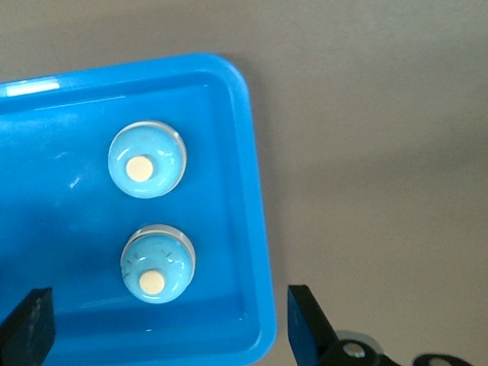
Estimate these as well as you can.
the tray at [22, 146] camera range: 13.5 in
the tray lateral displacement from the jaws: left by 5.5 in
